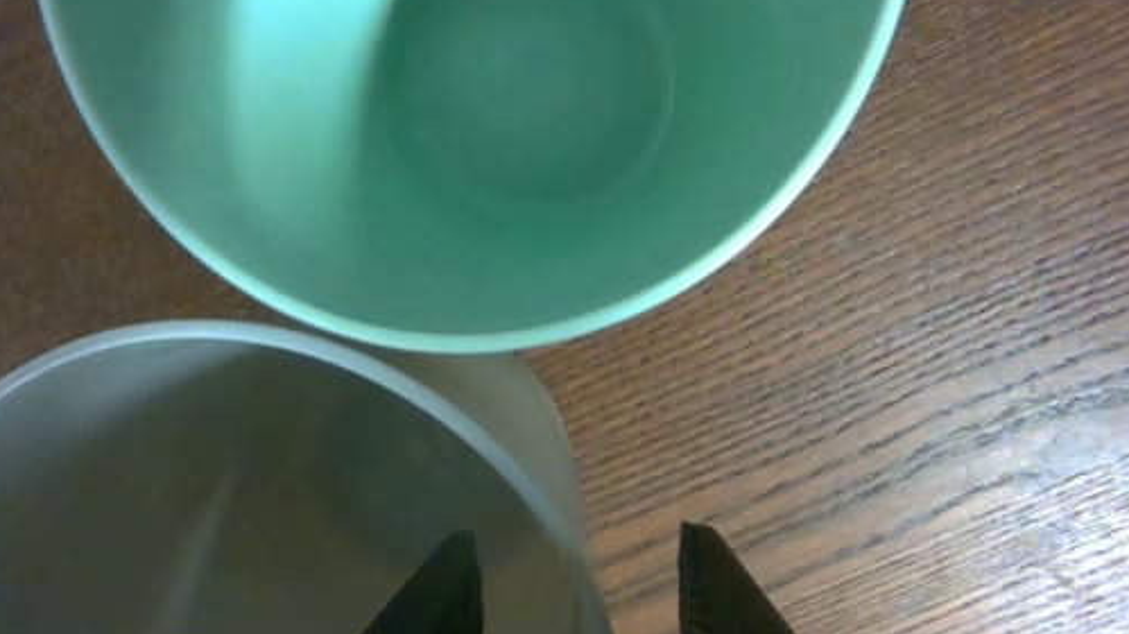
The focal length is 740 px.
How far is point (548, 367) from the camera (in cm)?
15.2
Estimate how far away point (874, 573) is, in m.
0.15
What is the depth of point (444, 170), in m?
0.15
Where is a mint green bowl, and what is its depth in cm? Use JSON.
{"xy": [464, 109], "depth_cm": 14.6}
